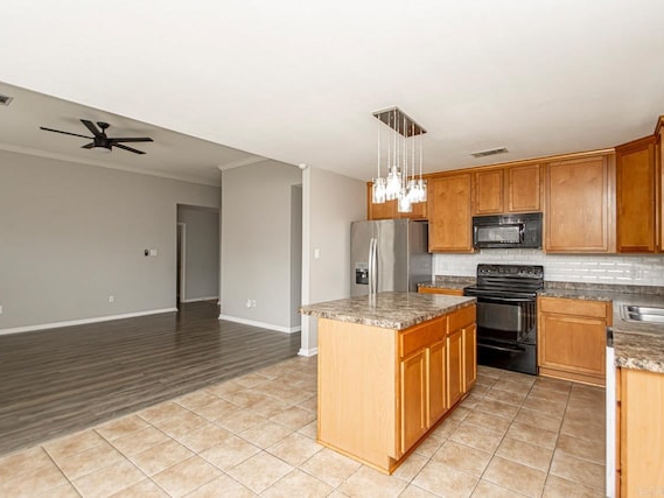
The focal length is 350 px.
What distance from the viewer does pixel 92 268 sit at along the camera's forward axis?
19.7 ft

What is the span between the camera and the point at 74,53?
1.84 metres

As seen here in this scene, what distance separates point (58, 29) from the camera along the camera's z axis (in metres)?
1.65

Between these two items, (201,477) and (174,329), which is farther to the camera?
(174,329)

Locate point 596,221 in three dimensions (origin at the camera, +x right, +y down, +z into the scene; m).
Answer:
(2.72, -0.29, 3.73)

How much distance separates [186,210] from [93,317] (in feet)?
10.9

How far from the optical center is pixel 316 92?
236cm

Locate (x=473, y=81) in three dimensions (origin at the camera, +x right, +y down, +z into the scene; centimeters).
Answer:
(87, -104, 222)

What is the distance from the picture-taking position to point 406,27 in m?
1.68

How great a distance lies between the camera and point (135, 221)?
6604mm

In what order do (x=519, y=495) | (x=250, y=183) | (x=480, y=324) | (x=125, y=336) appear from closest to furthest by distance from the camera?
(x=519, y=495), (x=480, y=324), (x=125, y=336), (x=250, y=183)

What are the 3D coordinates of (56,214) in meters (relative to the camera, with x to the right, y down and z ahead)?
(-4.46, -0.57, 5.61)

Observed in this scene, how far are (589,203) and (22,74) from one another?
4854mm

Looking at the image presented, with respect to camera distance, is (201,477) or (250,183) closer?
(201,477)

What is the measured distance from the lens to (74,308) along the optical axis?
19.1 feet

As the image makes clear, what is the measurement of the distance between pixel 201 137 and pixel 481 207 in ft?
10.8

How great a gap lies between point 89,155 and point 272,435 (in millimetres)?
5575

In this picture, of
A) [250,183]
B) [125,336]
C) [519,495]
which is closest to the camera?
[519,495]

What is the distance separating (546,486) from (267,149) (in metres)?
3.49

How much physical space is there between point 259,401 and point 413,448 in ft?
4.39

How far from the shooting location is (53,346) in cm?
452

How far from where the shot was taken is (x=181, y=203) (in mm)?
7343

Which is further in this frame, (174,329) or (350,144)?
(174,329)
